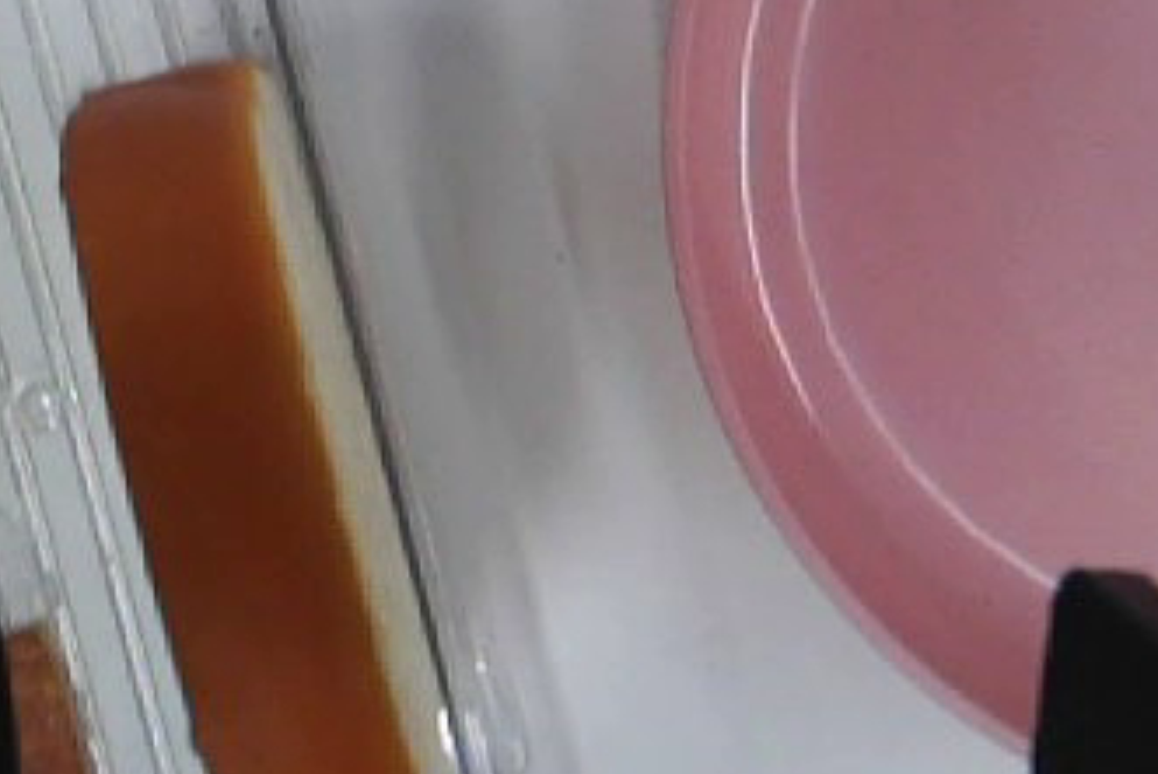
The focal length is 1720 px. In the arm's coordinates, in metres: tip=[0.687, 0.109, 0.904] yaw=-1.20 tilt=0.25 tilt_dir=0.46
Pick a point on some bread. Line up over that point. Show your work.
Bread: at (264, 541)
Where the gripper would land: (521, 318)
Offset right in the picture ~ -0.023 m
Offset up in the picture ~ 0.001 m
Picture right, in the arm's axes = (cos(yaw), sin(yaw)) = (cos(-1.20), sin(-1.20)) = (0.362, -0.932)
Picture up, in the arm's axes = (-sin(yaw), cos(yaw)) = (0.932, 0.362)
Move = offset right * picture right + offset up * picture up = -0.023 * (0.362, -0.932) + 0.001 * (0.932, 0.362) = (-0.007, 0.022) m
New position = tip + move = (0.687, 0.109) + (-0.007, 0.022) = (0.680, 0.131) m
Distance to move = sqrt((-0.007)**2 + 0.022**2) = 0.023 m
Lined up already (within 0.02 m)? 0.023 >= 0.02, so no
